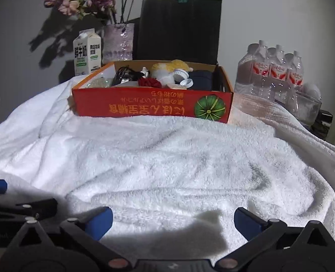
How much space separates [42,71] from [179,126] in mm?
917

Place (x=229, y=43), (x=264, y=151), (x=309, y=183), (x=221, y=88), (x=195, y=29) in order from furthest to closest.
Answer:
(x=229, y=43) → (x=195, y=29) → (x=221, y=88) → (x=264, y=151) → (x=309, y=183)

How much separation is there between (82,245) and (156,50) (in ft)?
1.838

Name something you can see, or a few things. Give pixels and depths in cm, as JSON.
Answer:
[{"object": "rumpled white towel", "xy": [174, 159], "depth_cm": 22.5}, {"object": "orange cardboard box", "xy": [148, 106], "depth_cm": 34.5}]

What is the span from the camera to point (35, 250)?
0.047 metres

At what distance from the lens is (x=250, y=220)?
0.093 m

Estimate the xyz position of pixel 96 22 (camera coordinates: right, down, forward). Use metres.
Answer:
(-0.290, -0.479, 0.633)

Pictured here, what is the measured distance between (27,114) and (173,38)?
437 millimetres

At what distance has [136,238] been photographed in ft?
0.441

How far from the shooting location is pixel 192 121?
323mm

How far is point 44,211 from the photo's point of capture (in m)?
0.134

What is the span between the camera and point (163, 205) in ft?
0.506

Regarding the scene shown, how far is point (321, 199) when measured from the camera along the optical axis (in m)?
0.154

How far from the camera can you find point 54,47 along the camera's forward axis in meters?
0.726

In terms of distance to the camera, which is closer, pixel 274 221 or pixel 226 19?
pixel 274 221

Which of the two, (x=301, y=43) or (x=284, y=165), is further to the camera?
(x=301, y=43)

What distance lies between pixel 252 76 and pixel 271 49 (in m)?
0.123

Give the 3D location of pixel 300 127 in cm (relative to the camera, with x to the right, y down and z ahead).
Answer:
(22.7, -2.4, 26.4)
